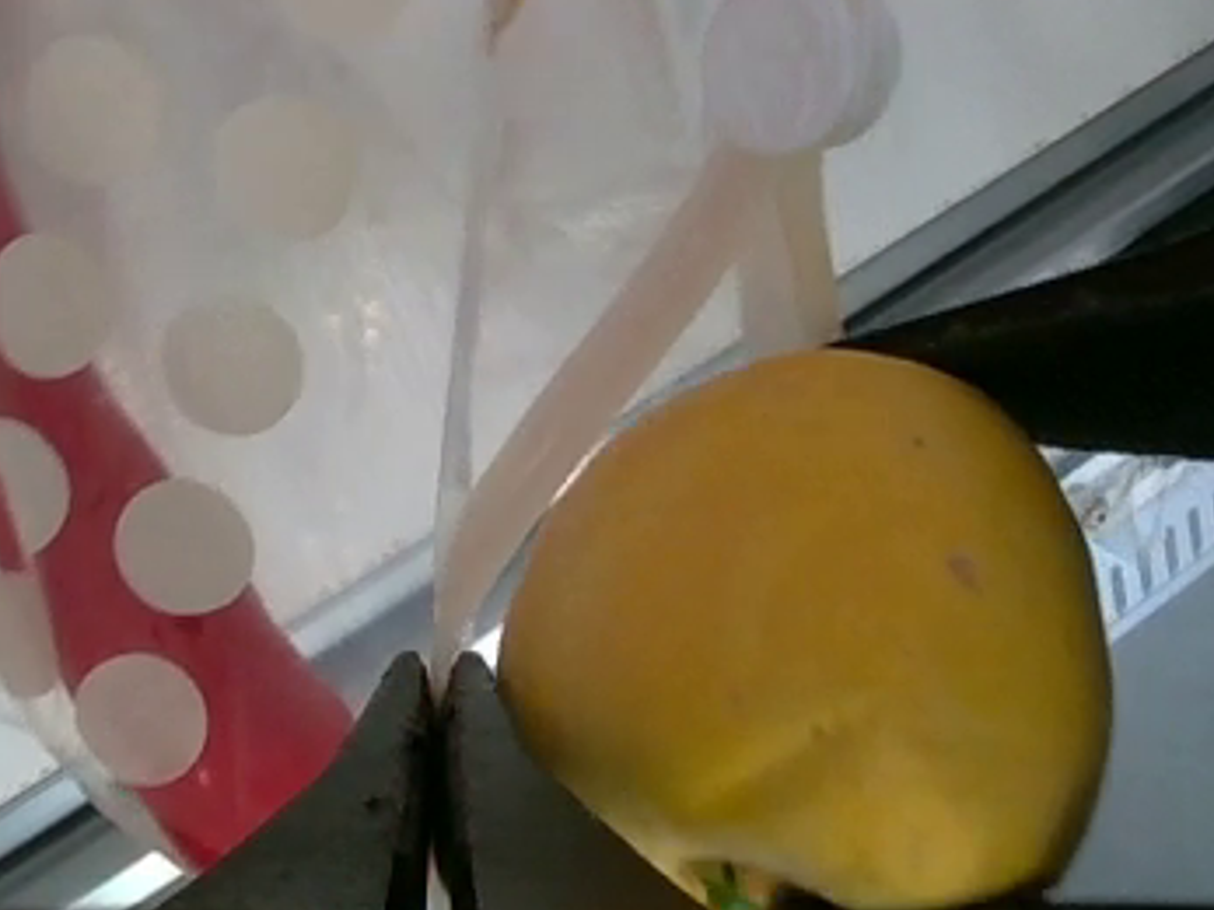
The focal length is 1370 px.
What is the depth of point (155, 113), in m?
0.231
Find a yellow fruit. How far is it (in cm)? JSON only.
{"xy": [809, 652], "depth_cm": 12.0}
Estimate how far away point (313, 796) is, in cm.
10.3
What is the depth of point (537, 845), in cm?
9.3
